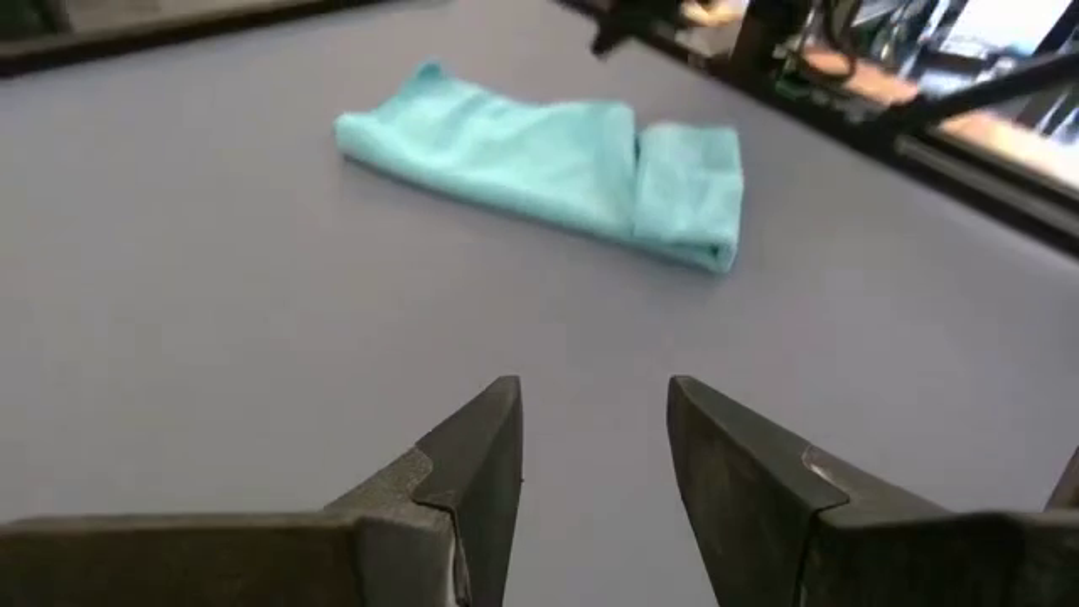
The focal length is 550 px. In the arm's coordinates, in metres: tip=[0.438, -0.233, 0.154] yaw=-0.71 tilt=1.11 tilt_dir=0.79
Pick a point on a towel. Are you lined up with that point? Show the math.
Towel: at (540, 161)
Spot straight below the gripper: below the picture
Gap right in the picture ≈ 0.005 m
Gap up in the picture ≈ 0.314 m
Picture right, in the arm's axes = (cos(yaw), sin(yaw)) = (cos(-0.71), sin(-0.71)) = (0.758, -0.652)
Picture up, in the arm's axes = (-sin(yaw), cos(yaw)) = (0.652, 0.758)
Move = gap right × picture right + gap up × picture up = 0.005 × (0.758, -0.652) + 0.314 × (0.652, 0.758) = (0.209, 0.235) m
Goal = tip + move = (0.438, -0.233) + (0.209, 0.235) = (0.647, 0.002) m
Distance to move = √(0.209² + 0.235²) = 0.314 m
Lined up (within 0.02 m)? 0.314 ≥ 0.02, so no
